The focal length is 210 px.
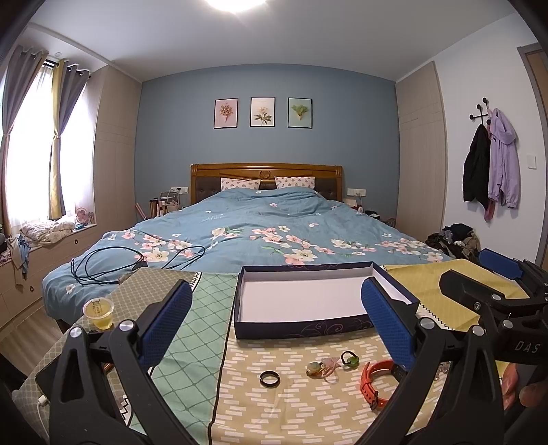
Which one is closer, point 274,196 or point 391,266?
point 391,266

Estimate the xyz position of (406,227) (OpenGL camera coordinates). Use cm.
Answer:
(165.7, -8.5, -233.8)

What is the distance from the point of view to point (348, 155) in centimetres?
242.3

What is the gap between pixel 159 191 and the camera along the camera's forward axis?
2.487m

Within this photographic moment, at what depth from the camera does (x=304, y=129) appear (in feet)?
7.738

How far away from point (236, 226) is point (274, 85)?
210.4 centimetres

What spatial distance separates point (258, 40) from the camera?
1.629 m

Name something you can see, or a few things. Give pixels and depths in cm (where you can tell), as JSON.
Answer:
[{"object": "green pendant", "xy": [314, 369], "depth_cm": 19.3}, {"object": "green hair tie", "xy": [349, 359]}, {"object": "dark blue tray", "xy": [301, 330], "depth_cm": 25.7}, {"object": "blue floral cover", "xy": [260, 229]}, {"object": "small yellow cup", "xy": [98, 312]}]

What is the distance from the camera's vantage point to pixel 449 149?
1.470 meters

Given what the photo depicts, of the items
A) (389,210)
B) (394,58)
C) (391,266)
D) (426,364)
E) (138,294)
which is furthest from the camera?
(389,210)

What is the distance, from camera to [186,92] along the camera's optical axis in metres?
2.230

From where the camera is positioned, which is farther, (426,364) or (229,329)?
(229,329)

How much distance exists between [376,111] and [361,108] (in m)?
0.226

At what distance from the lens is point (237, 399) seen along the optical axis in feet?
0.506

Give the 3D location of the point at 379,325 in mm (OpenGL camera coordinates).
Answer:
(49, -50, -83)

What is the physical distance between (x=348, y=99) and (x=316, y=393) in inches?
113.15

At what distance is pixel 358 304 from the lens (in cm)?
33.7

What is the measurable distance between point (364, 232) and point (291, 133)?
1676mm
